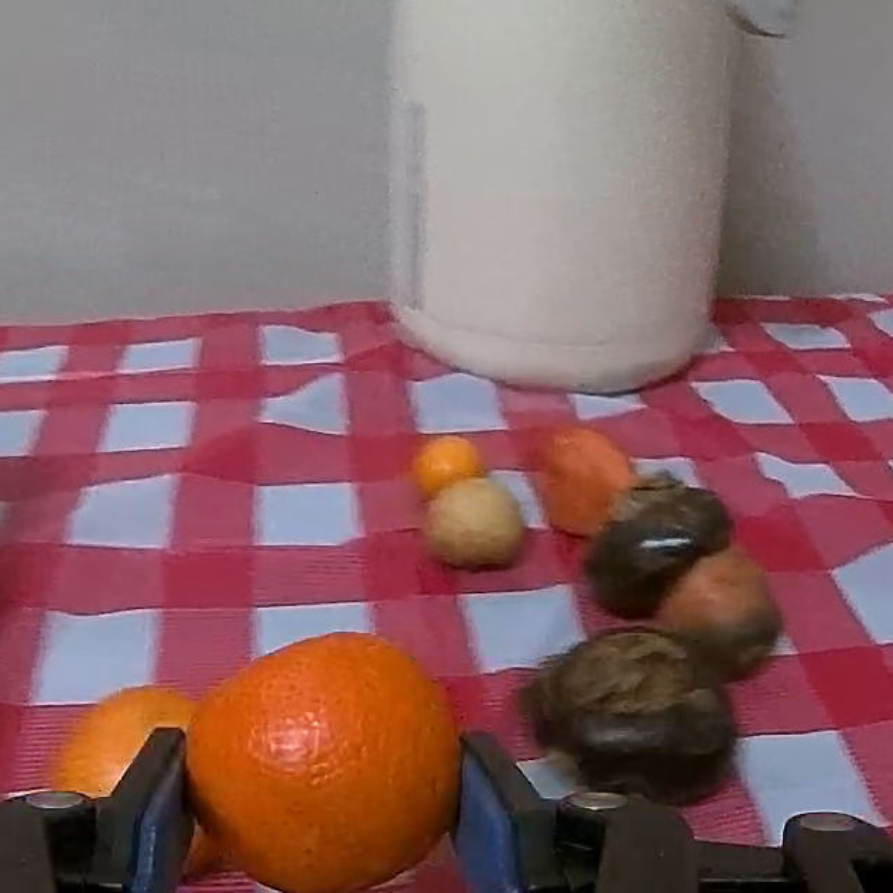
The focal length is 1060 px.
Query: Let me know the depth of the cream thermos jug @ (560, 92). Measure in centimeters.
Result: about 32.5 cm
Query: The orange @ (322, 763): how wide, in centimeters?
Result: about 3.5 cm
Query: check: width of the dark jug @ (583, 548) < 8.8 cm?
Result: I can't answer that: there isn't a dark jug in the photo.
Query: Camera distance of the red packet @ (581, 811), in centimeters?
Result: No red packet in view, so I can't say.
